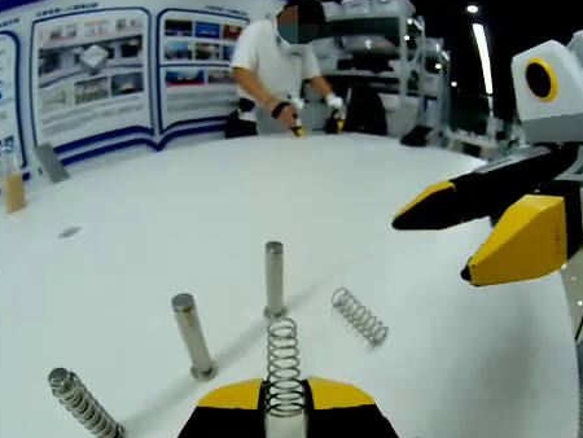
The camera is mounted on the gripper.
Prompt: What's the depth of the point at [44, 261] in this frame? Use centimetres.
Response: 25 centimetres

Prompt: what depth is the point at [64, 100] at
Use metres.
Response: 1.30 metres

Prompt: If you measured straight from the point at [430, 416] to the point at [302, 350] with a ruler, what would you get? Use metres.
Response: 0.09 metres

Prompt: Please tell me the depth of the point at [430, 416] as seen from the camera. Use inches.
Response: 4 inches

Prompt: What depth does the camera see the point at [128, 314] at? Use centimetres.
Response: 18 centimetres

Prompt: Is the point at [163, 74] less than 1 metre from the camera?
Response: no

